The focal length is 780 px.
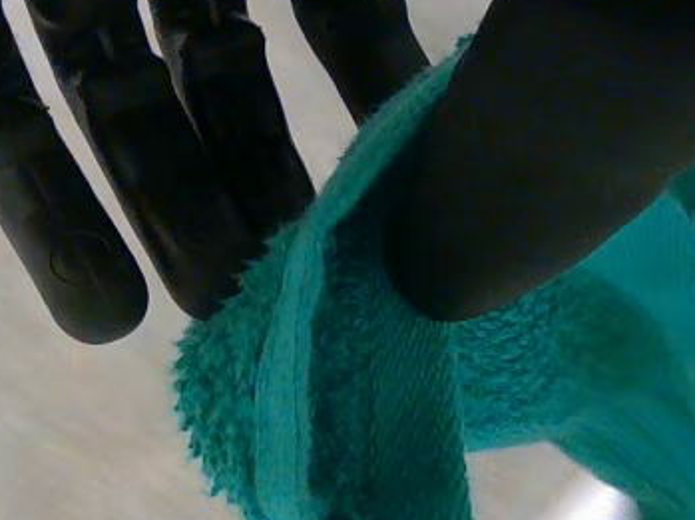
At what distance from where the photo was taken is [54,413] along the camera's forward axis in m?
0.516

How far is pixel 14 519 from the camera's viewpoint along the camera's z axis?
500 millimetres

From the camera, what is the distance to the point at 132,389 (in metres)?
0.528

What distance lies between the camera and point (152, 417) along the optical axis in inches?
20.70

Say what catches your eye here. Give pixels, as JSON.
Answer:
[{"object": "towel", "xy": [365, 441]}]

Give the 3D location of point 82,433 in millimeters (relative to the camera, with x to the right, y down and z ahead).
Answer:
(-181, 118, 517)

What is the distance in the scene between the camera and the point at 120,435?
0.521 metres

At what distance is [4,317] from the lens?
1.715 ft

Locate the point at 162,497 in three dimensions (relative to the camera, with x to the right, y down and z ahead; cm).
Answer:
(-12.7, 16.2, 51.7)

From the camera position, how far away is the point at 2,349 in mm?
519

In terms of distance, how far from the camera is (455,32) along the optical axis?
0.615 meters
